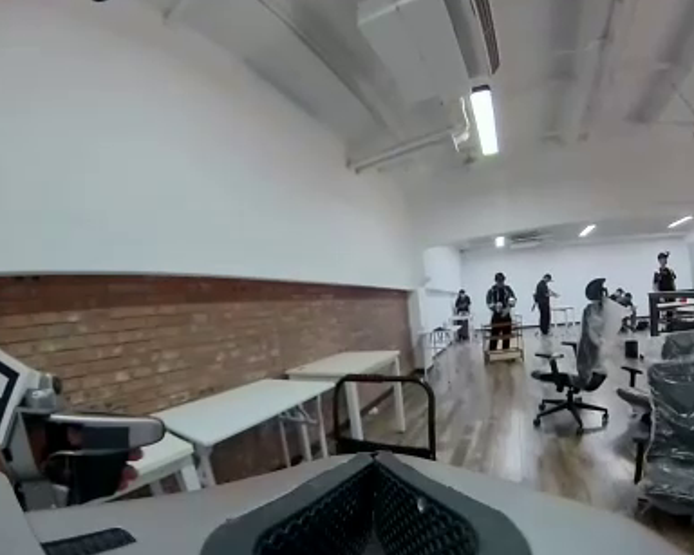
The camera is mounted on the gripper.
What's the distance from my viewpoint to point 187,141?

Its depth is about 1.41 m.

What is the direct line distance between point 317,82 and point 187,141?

About 1.37 m.

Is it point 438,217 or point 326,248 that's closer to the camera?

Point 326,248 is nearer the lens.

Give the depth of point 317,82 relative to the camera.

2.21 m or so.

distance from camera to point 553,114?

It's roughly 2.81 m from the lens.

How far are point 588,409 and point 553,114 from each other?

It comes to 3.53 m.

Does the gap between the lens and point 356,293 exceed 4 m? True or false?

False.

